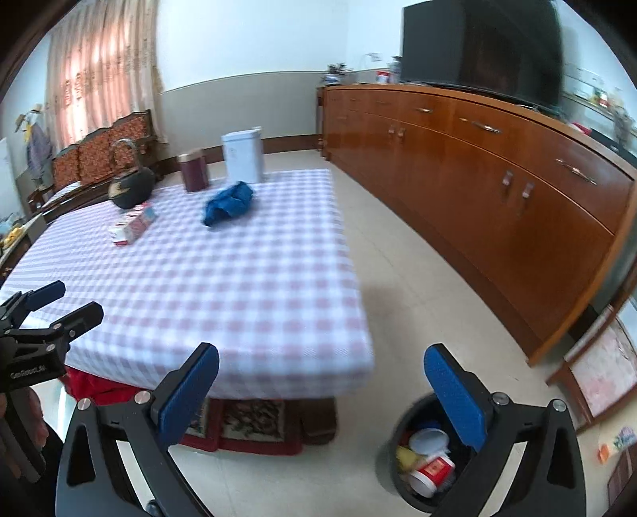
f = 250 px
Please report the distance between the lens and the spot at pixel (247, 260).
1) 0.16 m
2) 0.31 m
2)

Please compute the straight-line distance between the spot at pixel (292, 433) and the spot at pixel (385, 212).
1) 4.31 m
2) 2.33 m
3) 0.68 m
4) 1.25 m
4)

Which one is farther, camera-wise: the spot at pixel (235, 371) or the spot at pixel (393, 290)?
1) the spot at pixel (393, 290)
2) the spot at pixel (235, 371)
1)

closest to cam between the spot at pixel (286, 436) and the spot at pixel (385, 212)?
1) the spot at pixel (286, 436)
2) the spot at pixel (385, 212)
1)

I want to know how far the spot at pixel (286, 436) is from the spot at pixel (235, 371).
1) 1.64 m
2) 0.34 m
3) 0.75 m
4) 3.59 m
2)

